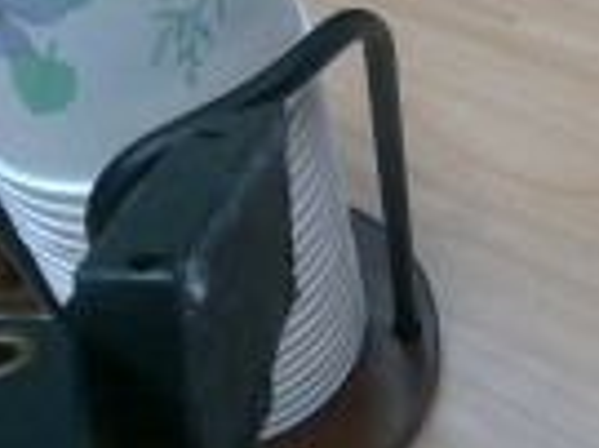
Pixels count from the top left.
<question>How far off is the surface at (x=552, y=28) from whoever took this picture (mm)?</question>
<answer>357</answer>
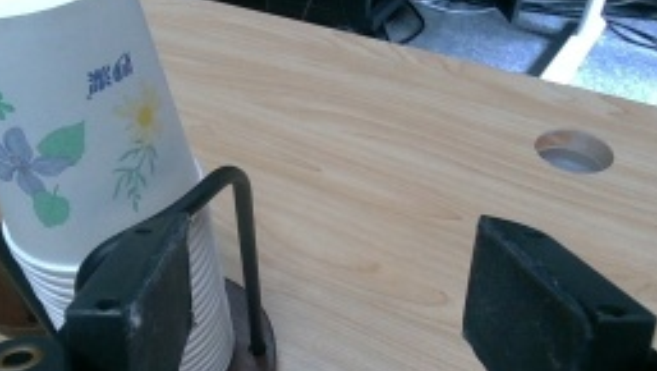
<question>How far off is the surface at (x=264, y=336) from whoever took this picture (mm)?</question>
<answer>266</answer>
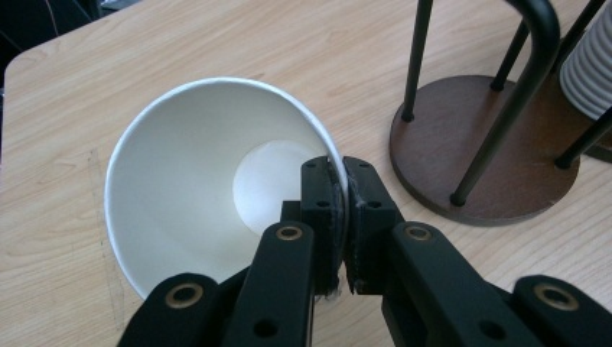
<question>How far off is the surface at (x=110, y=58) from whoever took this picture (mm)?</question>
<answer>314</answer>
